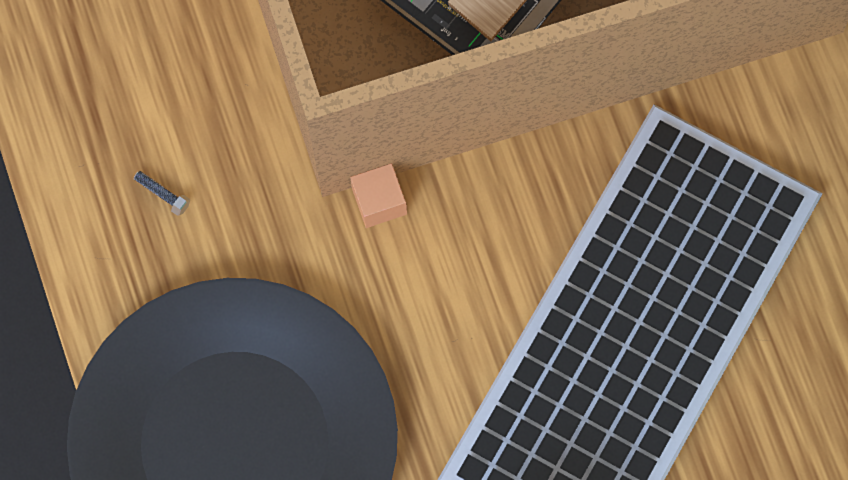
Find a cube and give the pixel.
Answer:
(378, 195)

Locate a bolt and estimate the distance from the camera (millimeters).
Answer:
(163, 193), 1772 millimeters

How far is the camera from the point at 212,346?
174.7 cm

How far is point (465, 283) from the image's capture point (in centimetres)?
176.1

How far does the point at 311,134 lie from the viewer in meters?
1.644

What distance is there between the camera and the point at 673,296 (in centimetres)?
173.8

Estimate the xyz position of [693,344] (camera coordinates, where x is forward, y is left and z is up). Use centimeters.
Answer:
(173.3, -18.0, -7.0)

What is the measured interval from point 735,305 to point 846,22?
0.706 feet

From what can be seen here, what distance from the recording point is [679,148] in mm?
1766

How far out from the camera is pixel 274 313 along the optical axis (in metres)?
1.742

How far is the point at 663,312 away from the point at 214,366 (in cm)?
30.4

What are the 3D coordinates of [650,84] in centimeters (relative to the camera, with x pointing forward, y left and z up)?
(177.4, -15.5, 10.6)

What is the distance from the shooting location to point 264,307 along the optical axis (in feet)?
5.717

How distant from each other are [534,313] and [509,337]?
0.025 metres

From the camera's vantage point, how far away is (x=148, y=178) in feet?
5.826

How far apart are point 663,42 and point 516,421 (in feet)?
0.880
